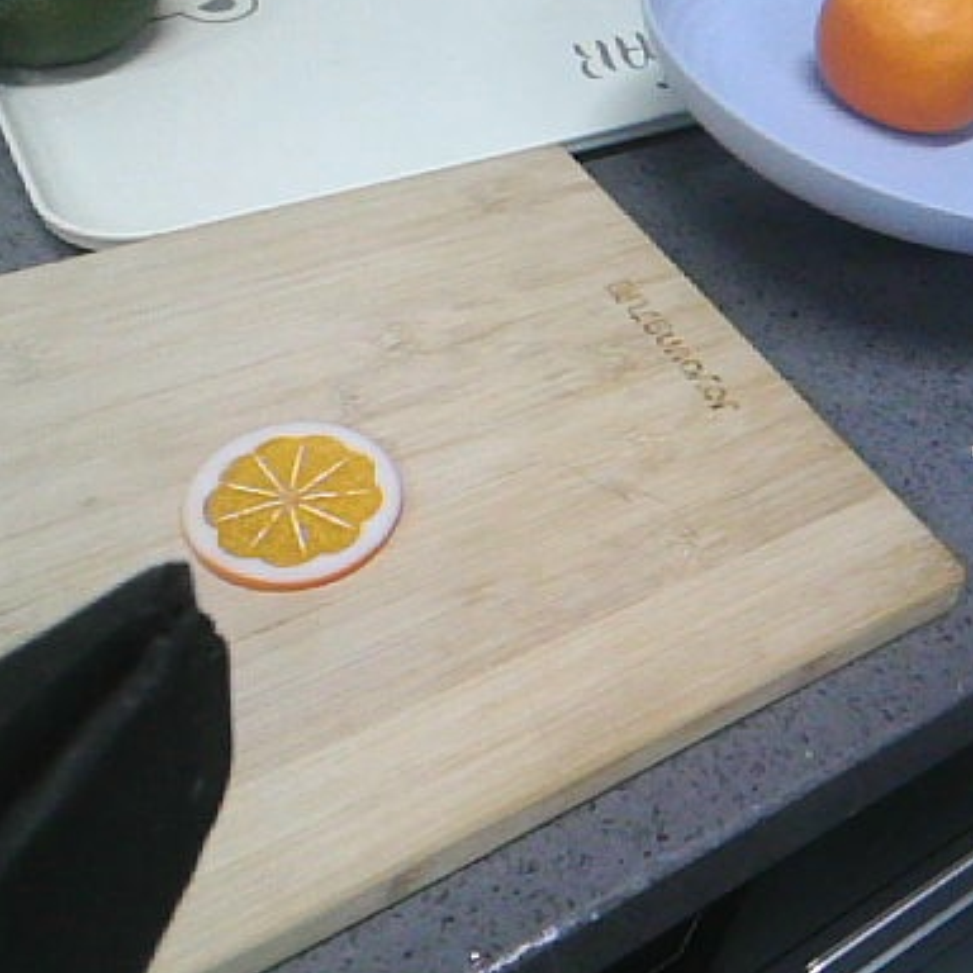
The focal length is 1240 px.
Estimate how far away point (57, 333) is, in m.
0.378
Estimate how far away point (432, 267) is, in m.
0.422
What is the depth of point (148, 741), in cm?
8.8
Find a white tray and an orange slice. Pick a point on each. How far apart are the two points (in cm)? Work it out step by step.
White tray: pixel (409, 16), depth ≈ 56.8 cm
Orange slice: pixel (292, 508), depth ≈ 33.6 cm
Difference across the image ≈ 20.2 cm
Depth difference = 56.8 − 33.6 = 23.2 cm
Total distance = √(difference across the image² + depth difference²) = √(20.2² + 23.2²) = 30.8 cm
